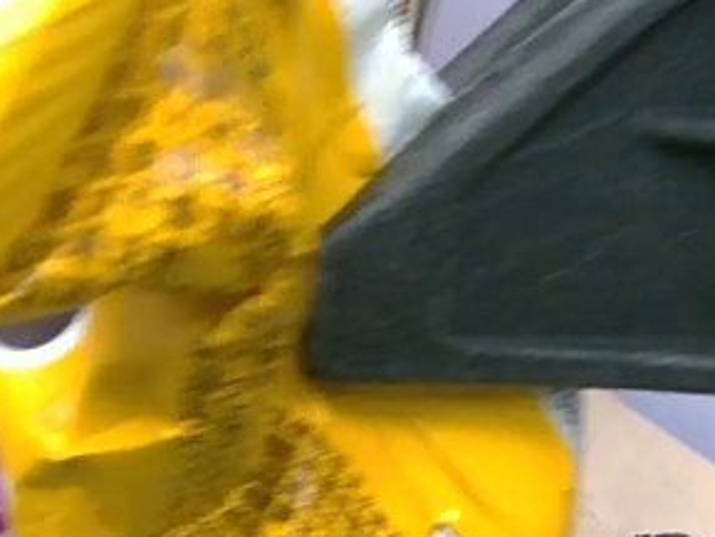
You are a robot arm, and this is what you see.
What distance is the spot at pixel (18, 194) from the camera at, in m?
0.065 m
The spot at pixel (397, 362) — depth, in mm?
88 mm
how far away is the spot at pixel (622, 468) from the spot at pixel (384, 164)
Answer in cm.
61.7 cm
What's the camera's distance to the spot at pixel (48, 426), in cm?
7.1 cm
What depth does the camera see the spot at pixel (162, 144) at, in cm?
6.9 cm
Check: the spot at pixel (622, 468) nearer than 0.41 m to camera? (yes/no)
no
